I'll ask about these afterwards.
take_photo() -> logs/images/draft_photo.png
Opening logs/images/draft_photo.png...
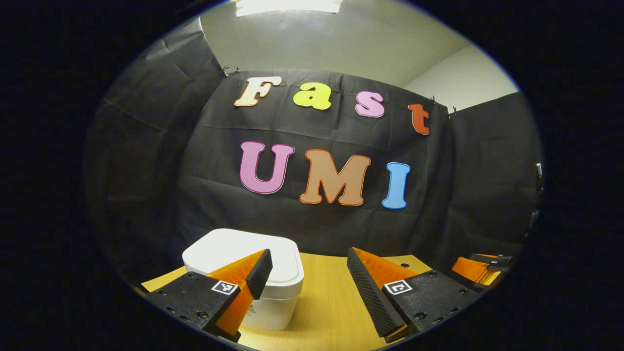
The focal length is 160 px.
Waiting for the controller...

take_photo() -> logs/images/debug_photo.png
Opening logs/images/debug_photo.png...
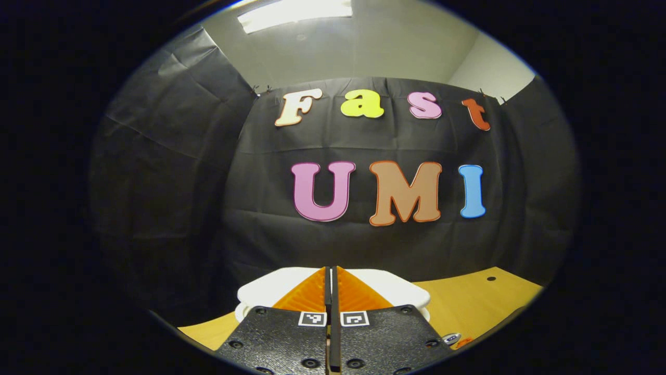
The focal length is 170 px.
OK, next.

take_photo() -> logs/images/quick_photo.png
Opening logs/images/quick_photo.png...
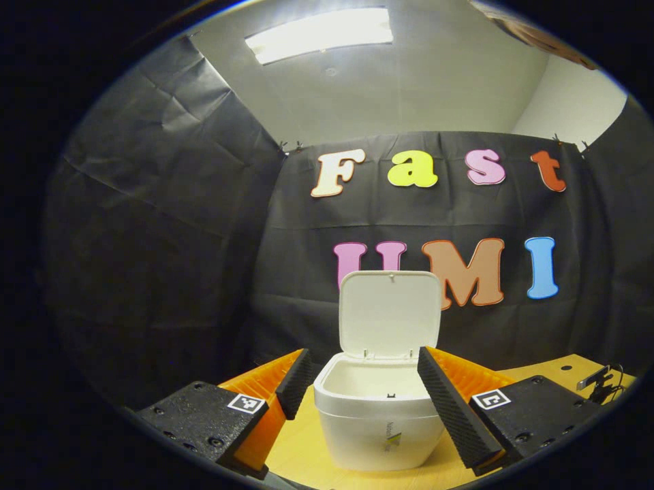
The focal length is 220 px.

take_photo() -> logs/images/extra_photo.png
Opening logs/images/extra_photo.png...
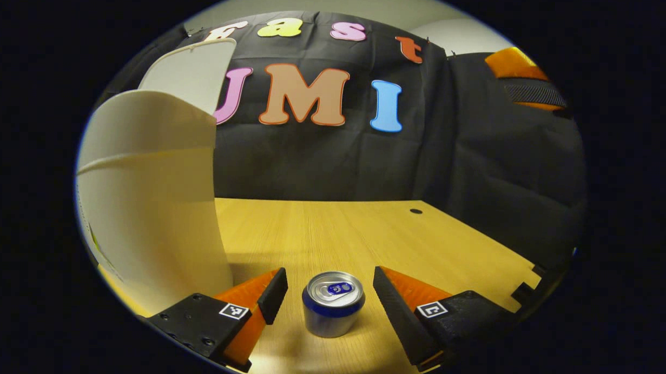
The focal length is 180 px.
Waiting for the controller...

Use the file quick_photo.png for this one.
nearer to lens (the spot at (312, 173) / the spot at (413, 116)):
The spot at (312, 173).
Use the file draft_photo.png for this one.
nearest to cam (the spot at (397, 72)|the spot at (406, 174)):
The spot at (406, 174).
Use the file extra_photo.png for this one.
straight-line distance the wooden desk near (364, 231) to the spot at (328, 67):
71.4 cm.
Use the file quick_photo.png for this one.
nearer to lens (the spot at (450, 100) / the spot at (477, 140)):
The spot at (477, 140).
